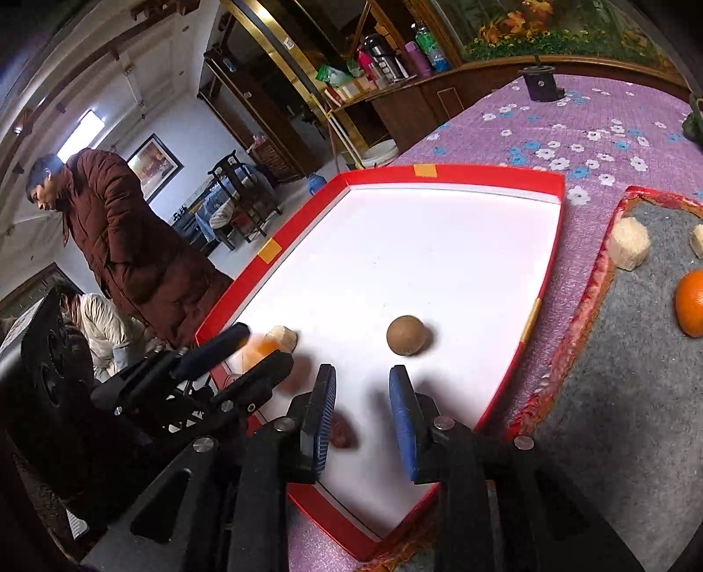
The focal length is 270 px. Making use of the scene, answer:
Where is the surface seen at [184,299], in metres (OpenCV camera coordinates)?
(-0.581, -0.009, 0.770)

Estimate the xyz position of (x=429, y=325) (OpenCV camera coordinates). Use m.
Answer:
(0.042, 0.013, 0.156)

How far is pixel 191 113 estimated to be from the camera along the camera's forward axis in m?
3.153

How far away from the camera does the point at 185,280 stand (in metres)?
0.763

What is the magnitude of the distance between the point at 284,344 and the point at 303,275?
0.084 meters

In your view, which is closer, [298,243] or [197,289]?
[298,243]

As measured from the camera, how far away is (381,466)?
11.8 centimetres

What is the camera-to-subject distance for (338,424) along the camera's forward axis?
144 mm

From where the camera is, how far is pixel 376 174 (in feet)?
0.925

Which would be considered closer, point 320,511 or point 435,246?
point 320,511

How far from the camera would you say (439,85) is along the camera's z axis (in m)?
1.010

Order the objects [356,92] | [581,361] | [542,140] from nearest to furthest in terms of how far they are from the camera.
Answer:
1. [581,361]
2. [542,140]
3. [356,92]

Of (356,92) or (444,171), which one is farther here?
(356,92)

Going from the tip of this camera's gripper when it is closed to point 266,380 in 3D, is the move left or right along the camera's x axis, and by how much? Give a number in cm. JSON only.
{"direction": "left", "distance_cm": 4.9}

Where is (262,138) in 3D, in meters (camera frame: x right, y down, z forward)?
(-1.432, -2.449, 3.318)

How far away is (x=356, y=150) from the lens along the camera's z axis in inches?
75.73

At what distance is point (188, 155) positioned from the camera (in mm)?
3449

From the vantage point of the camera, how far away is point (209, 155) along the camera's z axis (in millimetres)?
3666

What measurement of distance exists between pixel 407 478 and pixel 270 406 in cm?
11.0

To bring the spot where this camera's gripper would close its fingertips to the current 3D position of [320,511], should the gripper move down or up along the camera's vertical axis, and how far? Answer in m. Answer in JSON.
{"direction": "down", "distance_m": 0.062}

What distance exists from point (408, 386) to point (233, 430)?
0.264 ft

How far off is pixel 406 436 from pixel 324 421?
1.08 inches

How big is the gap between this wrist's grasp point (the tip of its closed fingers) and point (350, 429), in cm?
3.5

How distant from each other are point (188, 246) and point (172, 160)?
13.911 feet

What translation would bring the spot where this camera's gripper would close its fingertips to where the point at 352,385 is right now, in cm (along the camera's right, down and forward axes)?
(-0.5, 1.3, 2.6)

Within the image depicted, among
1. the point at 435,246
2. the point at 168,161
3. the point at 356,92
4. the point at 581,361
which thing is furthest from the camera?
the point at 168,161

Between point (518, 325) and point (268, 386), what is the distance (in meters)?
0.137
